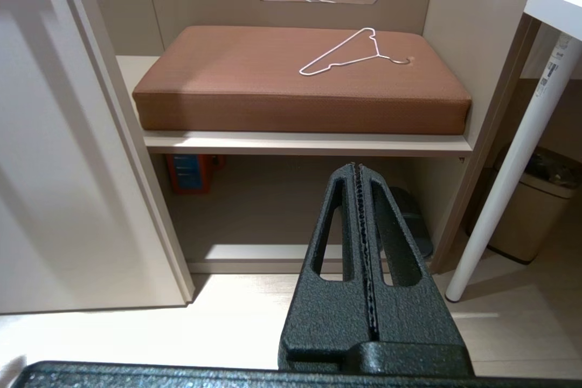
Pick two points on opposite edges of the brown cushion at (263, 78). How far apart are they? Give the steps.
True span: about 67.1 cm
Endpoints: (142, 77), (460, 82)
Apparent span = sqrt((460 - 142)^2 + (82 - 77)^2) = 318 px
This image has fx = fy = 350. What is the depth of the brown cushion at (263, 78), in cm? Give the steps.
Depth = focal length * true span / apparent span = 350 * 67.1 / 318 = 73.9 cm
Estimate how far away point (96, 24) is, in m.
0.482
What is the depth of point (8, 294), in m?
0.798
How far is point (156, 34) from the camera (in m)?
1.026
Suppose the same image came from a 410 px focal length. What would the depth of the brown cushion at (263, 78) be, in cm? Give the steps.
Depth = focal length * true span / apparent span = 410 * 67.1 / 318 = 86.5 cm
